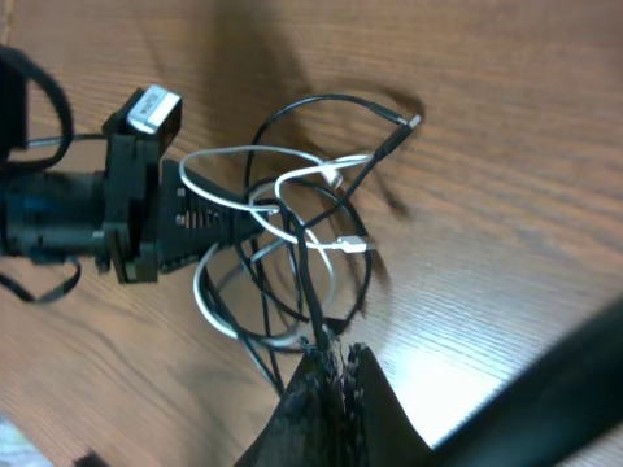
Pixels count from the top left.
more remote of the spot at pixel (512,335) and the spot at pixel (369,39):
spot at pixel (369,39)
the spot at pixel (414,413) depth (mm):
309
camera-to-spot at pixel (329,309) distance (mm):
347
the spot at pixel (379,354) z-depth (mm):
324
distance camera to the spot at pixel (391,179) (mm):
317
